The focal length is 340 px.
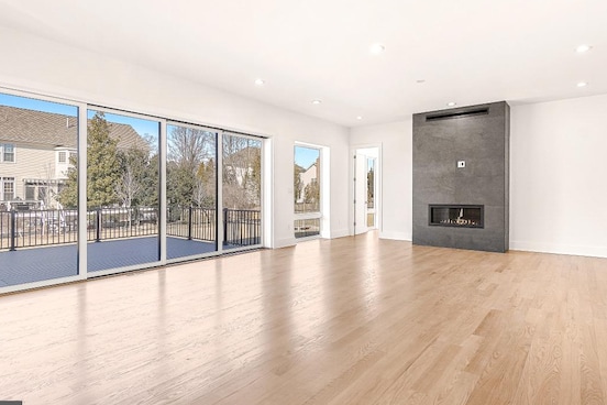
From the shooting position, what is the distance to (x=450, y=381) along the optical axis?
6.89 ft

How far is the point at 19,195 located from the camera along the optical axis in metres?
3.92

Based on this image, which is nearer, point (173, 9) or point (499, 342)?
point (499, 342)

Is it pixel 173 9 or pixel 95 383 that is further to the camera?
pixel 173 9

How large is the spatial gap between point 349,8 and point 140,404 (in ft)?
11.3

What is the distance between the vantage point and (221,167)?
19.9ft

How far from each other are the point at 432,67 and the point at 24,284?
18.9ft

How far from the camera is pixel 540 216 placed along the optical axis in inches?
261

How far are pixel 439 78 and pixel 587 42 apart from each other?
5.69 feet

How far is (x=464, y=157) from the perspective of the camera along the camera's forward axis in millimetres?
6920

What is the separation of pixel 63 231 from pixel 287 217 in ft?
13.3

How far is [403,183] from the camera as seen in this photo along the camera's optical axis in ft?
27.1

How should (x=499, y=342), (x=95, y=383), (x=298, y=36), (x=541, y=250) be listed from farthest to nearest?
(x=541, y=250) → (x=298, y=36) → (x=499, y=342) → (x=95, y=383)

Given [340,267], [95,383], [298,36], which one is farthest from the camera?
[340,267]

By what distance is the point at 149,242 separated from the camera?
16.9 feet

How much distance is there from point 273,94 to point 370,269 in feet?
11.2

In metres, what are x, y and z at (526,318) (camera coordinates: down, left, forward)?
(1.04, -1.99, 3.15)

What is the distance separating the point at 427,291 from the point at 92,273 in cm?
419

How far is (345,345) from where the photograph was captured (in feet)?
8.46

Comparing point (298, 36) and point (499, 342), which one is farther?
point (298, 36)

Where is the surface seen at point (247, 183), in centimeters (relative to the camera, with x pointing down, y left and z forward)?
(-38, 108, 665)

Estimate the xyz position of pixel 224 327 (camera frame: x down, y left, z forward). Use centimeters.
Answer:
(104, 66, 290)

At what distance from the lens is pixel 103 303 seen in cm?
350
